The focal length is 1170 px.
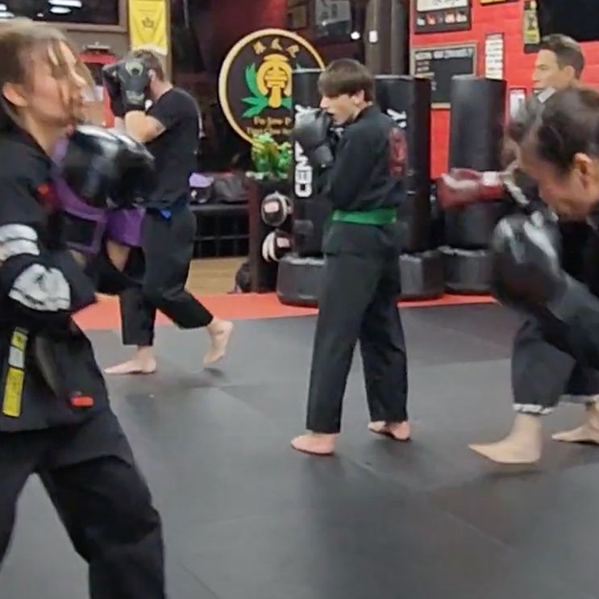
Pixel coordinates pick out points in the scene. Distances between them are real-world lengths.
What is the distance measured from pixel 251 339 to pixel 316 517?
2609 mm

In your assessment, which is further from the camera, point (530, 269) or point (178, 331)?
point (178, 331)

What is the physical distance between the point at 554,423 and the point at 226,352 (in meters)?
1.74

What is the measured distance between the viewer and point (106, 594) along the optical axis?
2154mm

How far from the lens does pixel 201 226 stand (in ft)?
32.5

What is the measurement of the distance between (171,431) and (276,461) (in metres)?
0.50

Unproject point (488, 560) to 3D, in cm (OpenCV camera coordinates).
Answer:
(45, 62, 279)

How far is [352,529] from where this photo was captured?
118 inches

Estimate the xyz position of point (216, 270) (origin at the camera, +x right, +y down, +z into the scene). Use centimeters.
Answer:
(-65, -23, 920)

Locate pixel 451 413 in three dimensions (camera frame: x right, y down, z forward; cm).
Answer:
(55, 41, 422)

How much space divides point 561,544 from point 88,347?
4.63ft

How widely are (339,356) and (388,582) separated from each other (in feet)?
3.43

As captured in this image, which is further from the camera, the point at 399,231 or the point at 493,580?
the point at 399,231

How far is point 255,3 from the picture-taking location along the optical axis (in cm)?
1064

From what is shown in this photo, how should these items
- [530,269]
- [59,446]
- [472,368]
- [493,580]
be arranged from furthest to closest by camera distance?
[472,368], [493,580], [59,446], [530,269]

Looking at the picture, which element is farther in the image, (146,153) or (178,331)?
(178,331)

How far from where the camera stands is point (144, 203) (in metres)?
4.19

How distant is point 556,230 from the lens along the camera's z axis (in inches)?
70.4

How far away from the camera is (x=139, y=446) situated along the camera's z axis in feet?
12.3

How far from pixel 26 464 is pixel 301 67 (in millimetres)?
8372

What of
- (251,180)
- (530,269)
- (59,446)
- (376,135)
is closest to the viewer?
(530,269)

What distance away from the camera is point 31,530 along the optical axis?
300cm

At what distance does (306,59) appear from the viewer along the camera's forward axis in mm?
10153
